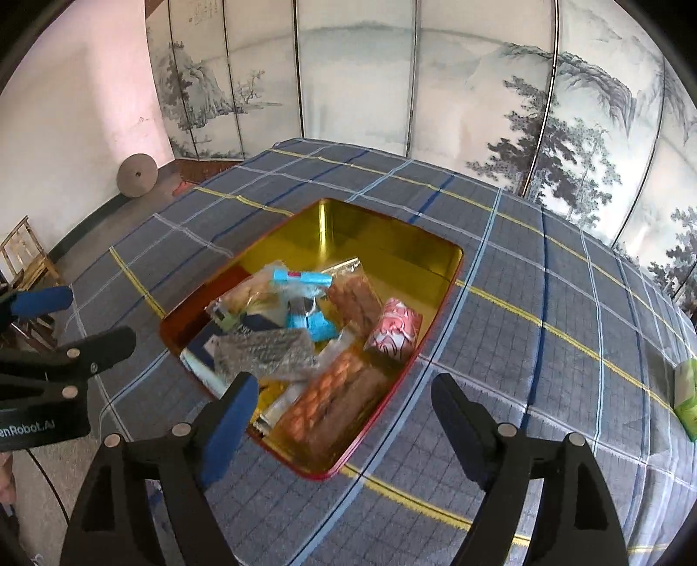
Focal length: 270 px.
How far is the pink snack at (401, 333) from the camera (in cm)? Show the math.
Actual size ≈ 2.9 cm
Endpoints: (378, 322), (416, 340)
Apparent size = √((416 − 378)² + (340 − 322)²) = 42 px
Depth = focal length × actual size / apparent size = 270 × 2.9 / 42 = 18.6 cm
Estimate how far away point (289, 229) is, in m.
0.274
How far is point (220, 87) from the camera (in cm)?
102.7
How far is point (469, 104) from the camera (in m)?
0.667
